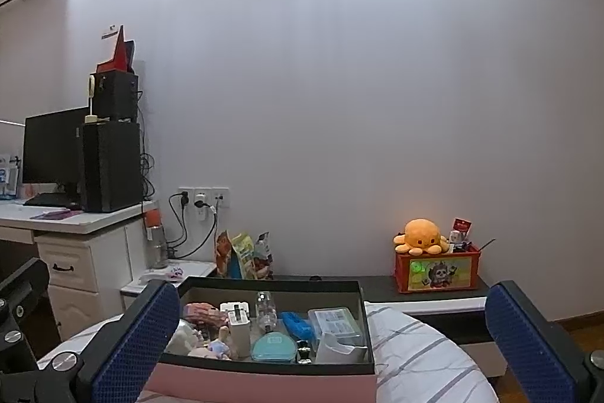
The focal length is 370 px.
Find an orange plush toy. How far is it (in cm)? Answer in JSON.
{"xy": [421, 238], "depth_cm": 134.5}
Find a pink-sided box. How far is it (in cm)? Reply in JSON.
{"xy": [244, 381], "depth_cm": 31.8}
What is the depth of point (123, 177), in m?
1.37
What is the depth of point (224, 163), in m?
1.56
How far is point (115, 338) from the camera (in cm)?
7.4
